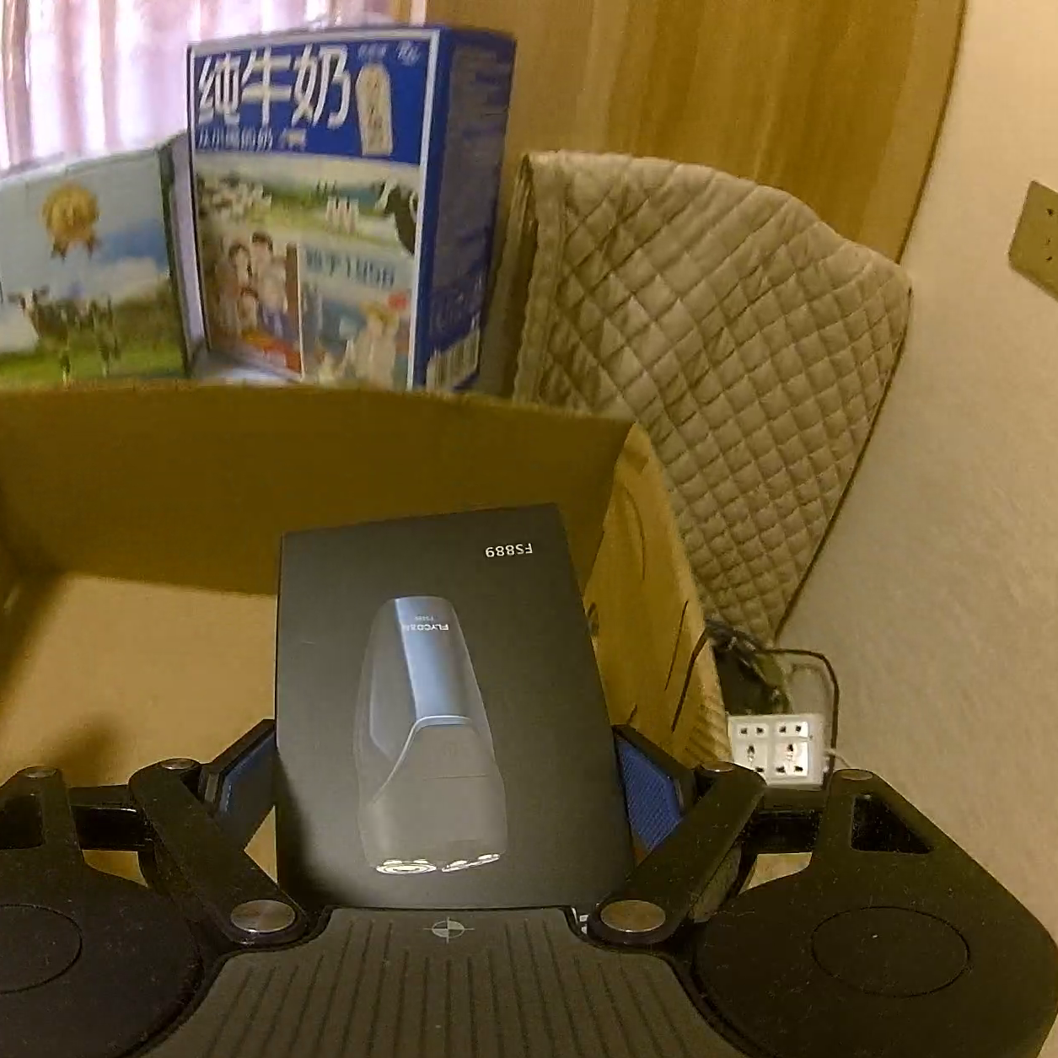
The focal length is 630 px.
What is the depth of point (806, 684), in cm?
66.4
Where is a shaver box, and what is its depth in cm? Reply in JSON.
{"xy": [446, 736], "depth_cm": 11.8}
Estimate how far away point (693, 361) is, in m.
0.50
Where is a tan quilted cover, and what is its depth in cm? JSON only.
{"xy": [690, 302], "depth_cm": 45.9}
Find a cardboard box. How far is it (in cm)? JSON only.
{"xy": [127, 515], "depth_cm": 28.2}
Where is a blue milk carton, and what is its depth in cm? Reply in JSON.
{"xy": [347, 153], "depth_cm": 32.0}
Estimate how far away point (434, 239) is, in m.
0.34
